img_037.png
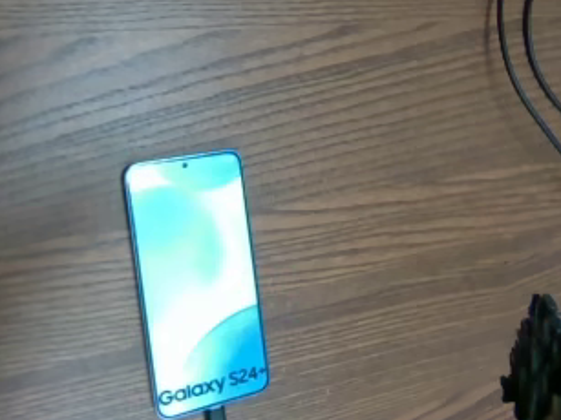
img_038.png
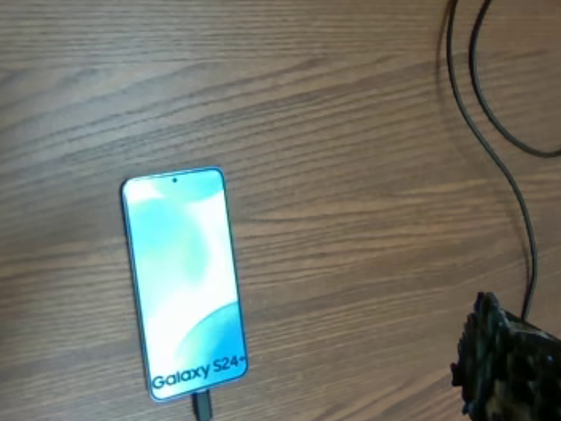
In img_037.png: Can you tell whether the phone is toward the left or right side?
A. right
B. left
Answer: B
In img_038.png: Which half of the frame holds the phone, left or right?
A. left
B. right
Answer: A
